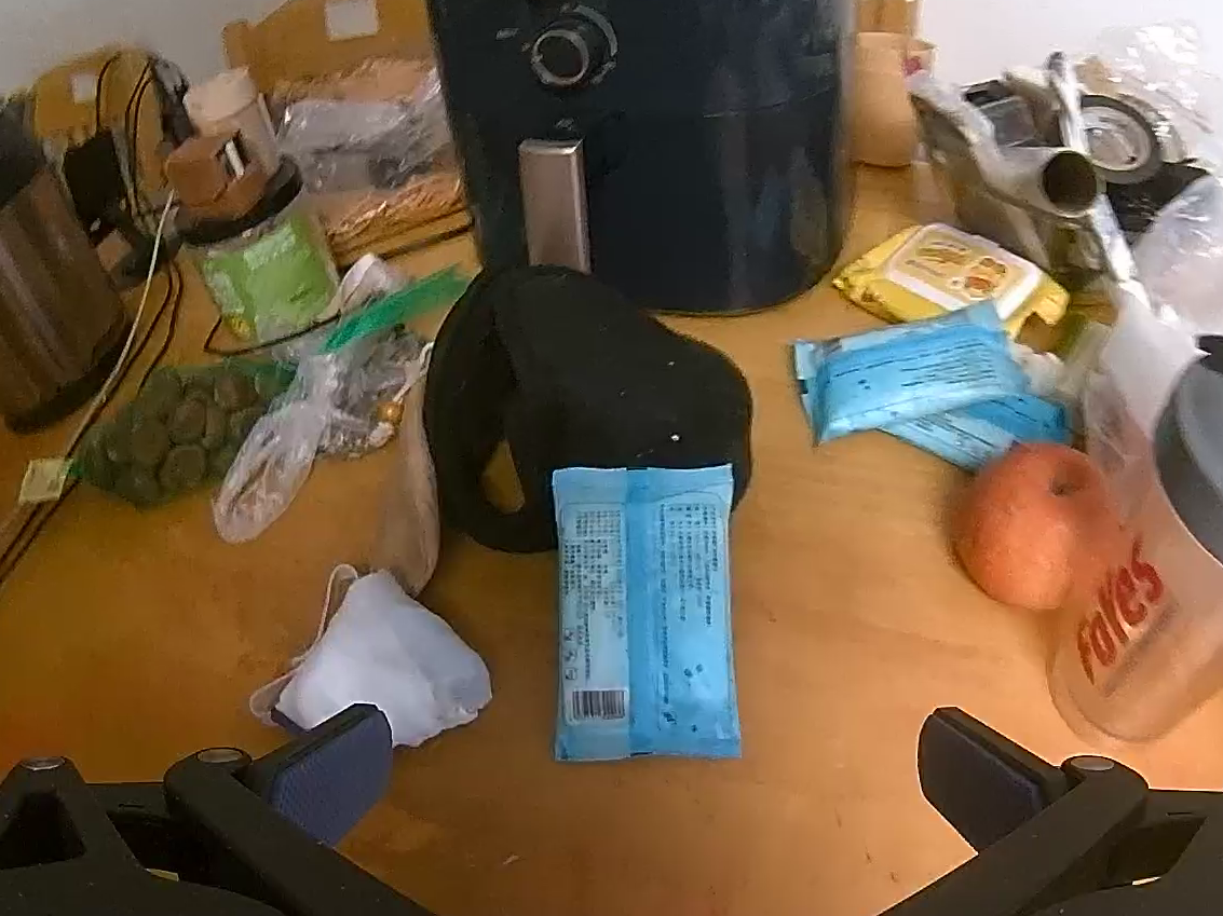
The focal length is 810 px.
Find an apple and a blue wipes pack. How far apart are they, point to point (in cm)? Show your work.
Apple: pixel (1037, 524), depth ≈ 31.7 cm
Blue wipes pack: pixel (649, 621), depth ≈ 33.1 cm
Gap in the image plane ≈ 16.9 cm
Depth gap = 33.1 - 31.7 = 1.4 cm
Straight-line distance = sqrt(gap in the image plane^2 + depth gap^2) = sqrt(16.9^2 + 1.4^2) = 17.0 cm
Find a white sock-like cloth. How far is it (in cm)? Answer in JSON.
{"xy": [395, 670], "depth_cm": 31.7}
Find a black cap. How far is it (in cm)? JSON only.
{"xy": [579, 406], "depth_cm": 33.5}
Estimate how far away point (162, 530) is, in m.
0.427
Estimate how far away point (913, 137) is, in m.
0.574
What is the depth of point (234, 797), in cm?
8.0
